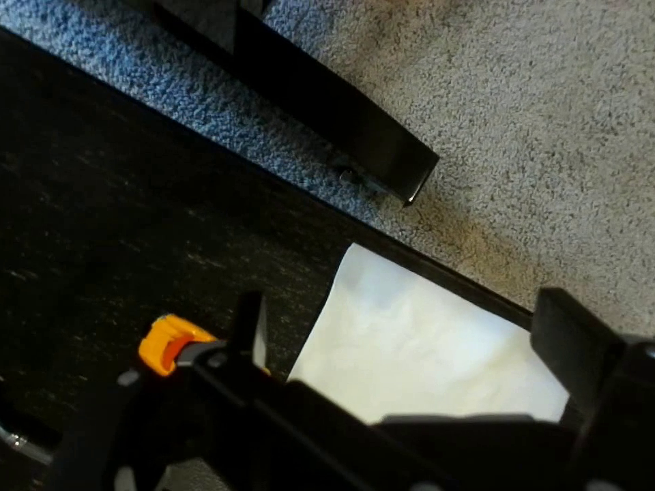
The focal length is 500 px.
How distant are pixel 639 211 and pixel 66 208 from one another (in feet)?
2.72

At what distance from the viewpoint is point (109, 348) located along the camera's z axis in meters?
0.26

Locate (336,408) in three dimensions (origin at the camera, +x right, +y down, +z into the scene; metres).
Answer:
(0.001, 0.030, 0.091)

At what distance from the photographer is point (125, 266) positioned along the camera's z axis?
264 mm

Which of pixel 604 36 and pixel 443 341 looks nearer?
pixel 443 341

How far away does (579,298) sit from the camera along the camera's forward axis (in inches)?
30.58

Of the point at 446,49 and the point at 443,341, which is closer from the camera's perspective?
the point at 443,341

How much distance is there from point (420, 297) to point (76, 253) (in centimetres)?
19.4

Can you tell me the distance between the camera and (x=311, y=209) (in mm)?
287

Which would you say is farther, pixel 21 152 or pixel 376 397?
pixel 376 397

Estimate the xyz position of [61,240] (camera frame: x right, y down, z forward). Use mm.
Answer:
(-140, -3, 258)

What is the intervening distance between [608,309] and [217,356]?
0.82 meters

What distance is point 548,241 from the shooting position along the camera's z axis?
2.518 ft

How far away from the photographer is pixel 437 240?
2.400ft

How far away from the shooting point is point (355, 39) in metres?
0.71

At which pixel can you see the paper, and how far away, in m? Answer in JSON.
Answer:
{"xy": [413, 341], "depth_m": 0.298}

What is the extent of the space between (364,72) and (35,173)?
1.789 ft

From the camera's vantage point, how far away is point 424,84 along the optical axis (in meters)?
0.73
